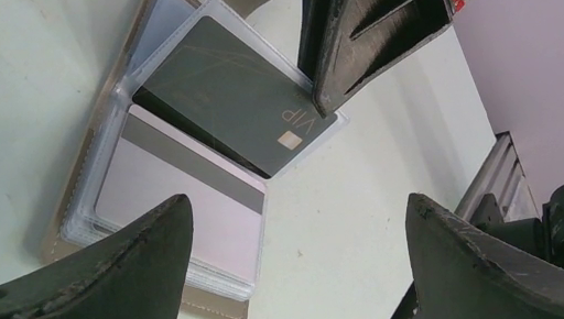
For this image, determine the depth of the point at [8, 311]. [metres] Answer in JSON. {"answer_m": 0.062}
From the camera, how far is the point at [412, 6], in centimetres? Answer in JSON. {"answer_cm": 22.7}
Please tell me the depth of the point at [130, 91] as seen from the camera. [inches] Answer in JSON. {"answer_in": 8.3}
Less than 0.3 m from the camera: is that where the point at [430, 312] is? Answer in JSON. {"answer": true}
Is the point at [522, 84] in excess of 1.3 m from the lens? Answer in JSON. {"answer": false}
